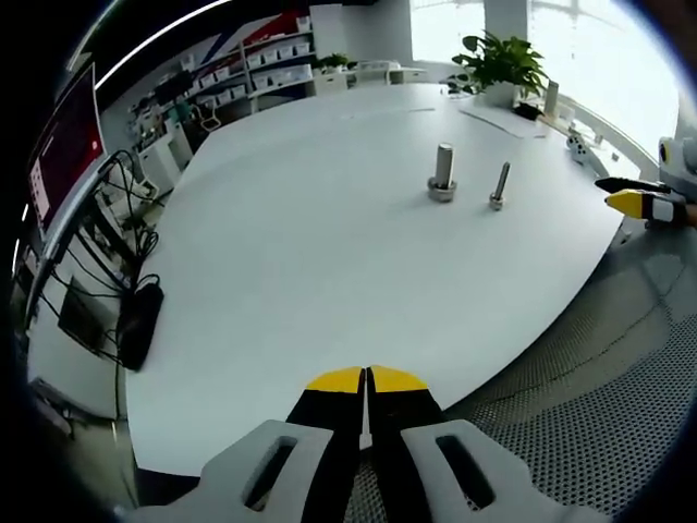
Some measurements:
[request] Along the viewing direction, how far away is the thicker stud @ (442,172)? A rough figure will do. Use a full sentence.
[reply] The camera sees the thicker stud @ (442,172) at a depth of 23 centimeters.
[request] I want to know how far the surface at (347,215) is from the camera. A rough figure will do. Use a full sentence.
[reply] The distance from the camera to the surface at (347,215) comes out to 25 centimeters.
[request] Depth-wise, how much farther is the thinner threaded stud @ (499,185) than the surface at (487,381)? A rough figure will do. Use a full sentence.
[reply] Behind the surface at (487,381), at a greater camera distance, sits the thinner threaded stud @ (499,185), by 9 centimeters.
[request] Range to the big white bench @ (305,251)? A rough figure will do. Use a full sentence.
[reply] The camera sees the big white bench @ (305,251) at a depth of 23 centimeters.
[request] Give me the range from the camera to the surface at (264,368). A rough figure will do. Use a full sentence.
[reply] The surface at (264,368) lies at roughly 15 centimeters from the camera.
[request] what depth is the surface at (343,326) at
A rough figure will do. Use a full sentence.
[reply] Judging by eye, the surface at (343,326) is 17 centimeters from the camera.
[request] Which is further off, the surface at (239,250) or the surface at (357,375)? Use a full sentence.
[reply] Comparing the surface at (239,250) with the surface at (357,375), the object at greater depth is the surface at (239,250).
